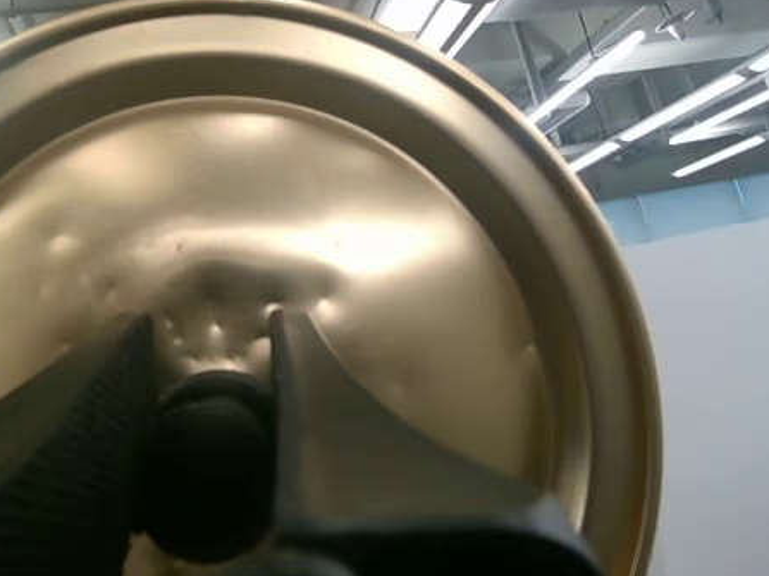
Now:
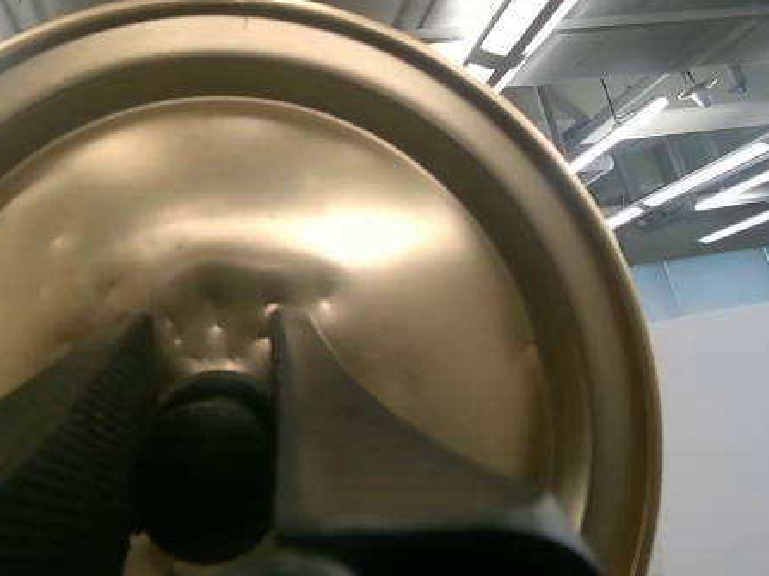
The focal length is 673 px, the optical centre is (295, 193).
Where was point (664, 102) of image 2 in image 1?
[641, 35]
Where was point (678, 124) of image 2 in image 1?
[654, 58]
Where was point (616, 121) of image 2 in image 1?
[593, 56]
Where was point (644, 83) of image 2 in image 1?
[621, 16]
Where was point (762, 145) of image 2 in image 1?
[736, 77]
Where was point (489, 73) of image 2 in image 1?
[466, 8]
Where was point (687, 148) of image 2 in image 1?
[662, 82]
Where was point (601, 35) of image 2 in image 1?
out of view
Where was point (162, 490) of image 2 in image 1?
moved
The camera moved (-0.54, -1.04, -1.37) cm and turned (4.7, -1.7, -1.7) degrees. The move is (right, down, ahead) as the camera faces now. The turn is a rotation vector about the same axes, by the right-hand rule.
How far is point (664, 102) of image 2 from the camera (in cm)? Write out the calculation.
In image 1: (641, 35)
Lens distortion: small
Corrected for the turn = (641, 35) rotated by (-4.7, 1.7, 1.7) degrees = (665, 101)
Shift in x = 665 - 664 = 1 px, too small to triangulate
Depth by eye ≈ 353.7 cm
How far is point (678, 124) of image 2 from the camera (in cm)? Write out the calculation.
In image 1: (654, 58)
Lens distortion: small
Corrected for the turn = (654, 58) rotated by (-4.7, 1.7, 1.7) degrees = (678, 124)
Shift in x = 678 - 678 = 0 px, too small to triangulate
Depth by eye ≈ 387.8 cm
